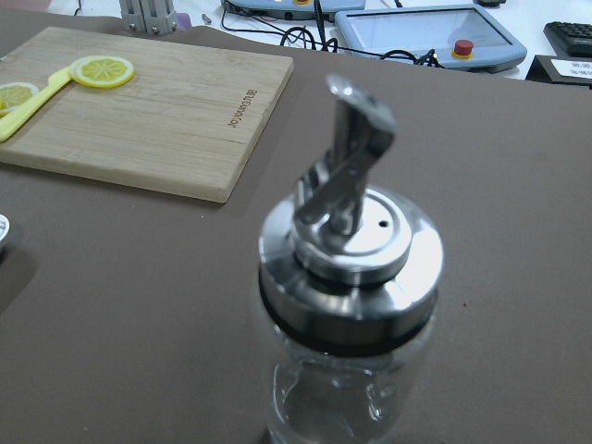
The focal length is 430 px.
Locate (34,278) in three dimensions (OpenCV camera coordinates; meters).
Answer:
(-0.185, 0.041, 0.301)

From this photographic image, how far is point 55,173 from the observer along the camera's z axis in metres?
0.379

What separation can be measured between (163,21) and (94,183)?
0.958ft

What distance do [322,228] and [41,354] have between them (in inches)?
9.40

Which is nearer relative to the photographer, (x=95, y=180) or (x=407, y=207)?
(x=407, y=207)

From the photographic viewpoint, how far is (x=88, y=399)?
9.64 inches

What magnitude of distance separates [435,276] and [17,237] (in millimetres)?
331

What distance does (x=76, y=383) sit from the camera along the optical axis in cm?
25.1

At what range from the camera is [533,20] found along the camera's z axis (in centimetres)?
88.8

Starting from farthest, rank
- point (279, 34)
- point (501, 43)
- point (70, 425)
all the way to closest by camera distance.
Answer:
point (279, 34) → point (501, 43) → point (70, 425)

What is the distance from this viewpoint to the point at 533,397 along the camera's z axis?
0.825 feet

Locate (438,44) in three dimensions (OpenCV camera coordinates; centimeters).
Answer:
(24.5, -30.4, 73.9)

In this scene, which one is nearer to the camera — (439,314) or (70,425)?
(70,425)

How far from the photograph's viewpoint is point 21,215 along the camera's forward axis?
343mm

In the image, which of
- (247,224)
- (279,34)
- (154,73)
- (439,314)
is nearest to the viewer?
(439,314)

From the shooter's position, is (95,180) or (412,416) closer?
(412,416)

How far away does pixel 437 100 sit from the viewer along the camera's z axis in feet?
1.560

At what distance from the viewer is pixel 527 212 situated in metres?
0.357

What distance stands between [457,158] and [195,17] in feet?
2.282

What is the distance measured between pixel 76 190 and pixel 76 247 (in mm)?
67

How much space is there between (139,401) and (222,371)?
4.9 cm

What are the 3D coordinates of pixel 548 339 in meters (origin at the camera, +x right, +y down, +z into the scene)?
(0.163, 0.078, 0.277)

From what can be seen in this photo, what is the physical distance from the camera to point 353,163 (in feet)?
0.303
